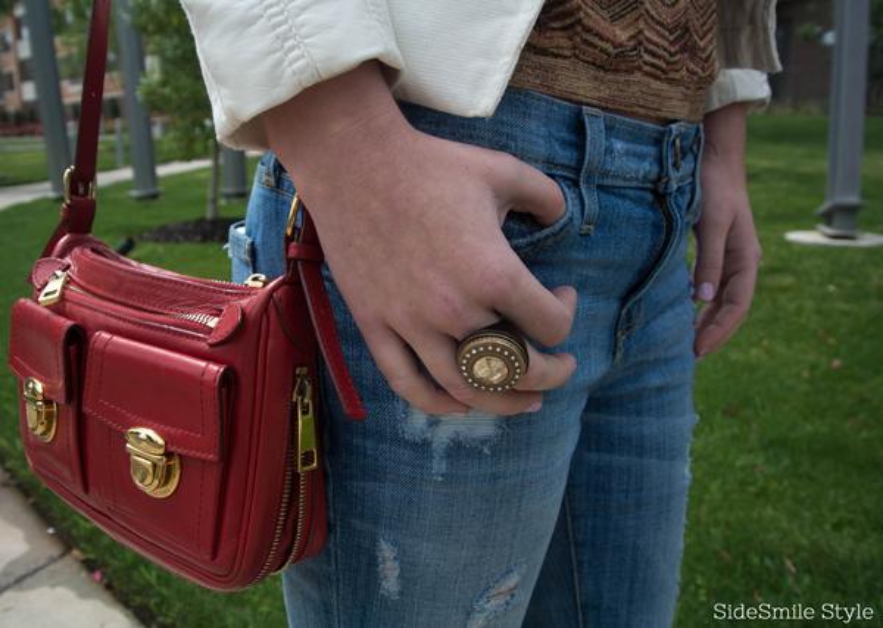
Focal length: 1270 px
Of the two objects, the denim belt loop located at (x=592, y=166) and the gold turnlock clasp located at (x=152, y=462), the larger is the denim belt loop.
The span of the ornate round ring from edge to edge is 0.030m.
The z-distance from the camera to the ornate round ring is 0.537m.
